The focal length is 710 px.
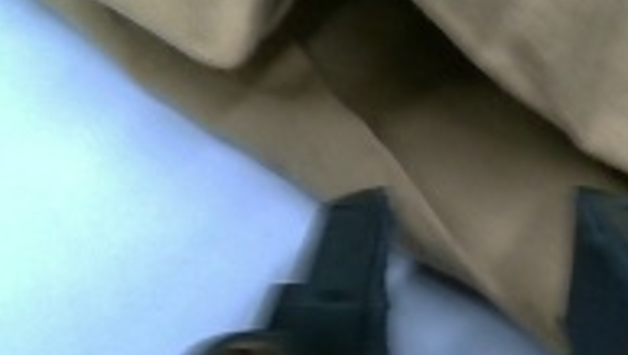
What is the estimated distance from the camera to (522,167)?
105mm

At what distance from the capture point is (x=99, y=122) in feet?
0.449

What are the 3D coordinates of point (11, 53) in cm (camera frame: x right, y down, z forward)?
(-5.6, -2.3, 14.7)

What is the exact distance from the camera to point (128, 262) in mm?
123

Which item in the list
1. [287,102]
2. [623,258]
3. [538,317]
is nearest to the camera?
[623,258]

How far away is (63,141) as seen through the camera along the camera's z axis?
0.136m

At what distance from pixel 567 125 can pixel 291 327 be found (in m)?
0.053

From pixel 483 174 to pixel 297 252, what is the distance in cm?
3.1

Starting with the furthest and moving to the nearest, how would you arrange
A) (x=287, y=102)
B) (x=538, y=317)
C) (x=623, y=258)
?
(x=287, y=102)
(x=538, y=317)
(x=623, y=258)

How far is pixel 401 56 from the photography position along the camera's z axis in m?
0.122

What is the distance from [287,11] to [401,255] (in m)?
0.048

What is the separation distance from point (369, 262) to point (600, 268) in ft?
0.089

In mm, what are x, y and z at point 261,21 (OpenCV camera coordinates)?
(-8, -24, 117)

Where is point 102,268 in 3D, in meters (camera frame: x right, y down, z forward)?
(-0.034, 0.015, 0.122)

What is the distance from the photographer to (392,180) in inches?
4.09

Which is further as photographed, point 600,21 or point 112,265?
point 112,265

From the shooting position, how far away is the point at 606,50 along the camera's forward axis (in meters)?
0.098

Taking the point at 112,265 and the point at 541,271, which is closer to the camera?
the point at 541,271

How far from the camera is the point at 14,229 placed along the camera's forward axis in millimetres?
128

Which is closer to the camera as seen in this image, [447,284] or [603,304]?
[603,304]

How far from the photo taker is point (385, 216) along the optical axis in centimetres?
9.3
